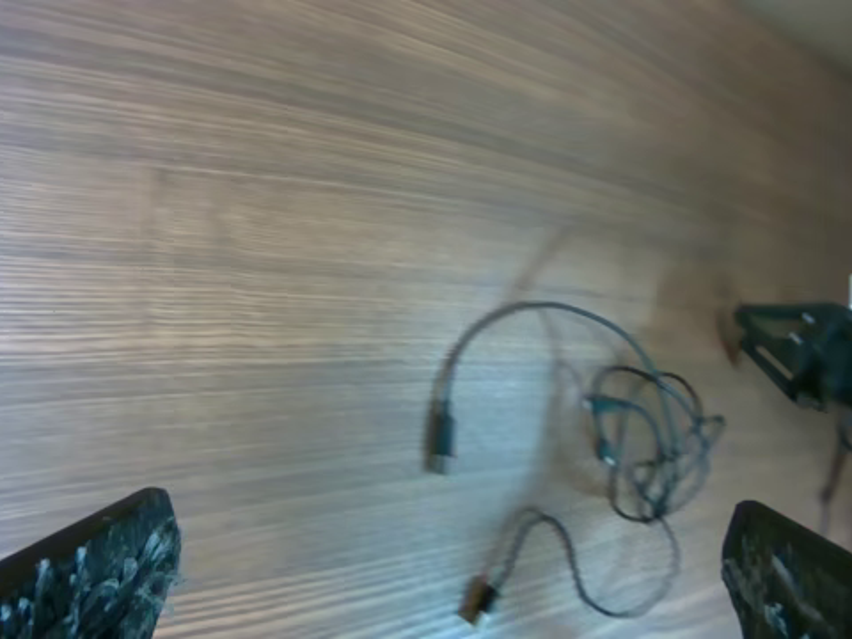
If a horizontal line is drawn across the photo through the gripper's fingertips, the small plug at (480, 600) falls below it.
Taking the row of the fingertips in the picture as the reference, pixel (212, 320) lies above it.
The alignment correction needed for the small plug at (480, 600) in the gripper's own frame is 1.5cm right and 28.5cm down.
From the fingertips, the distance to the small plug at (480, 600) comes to 35.2cm.
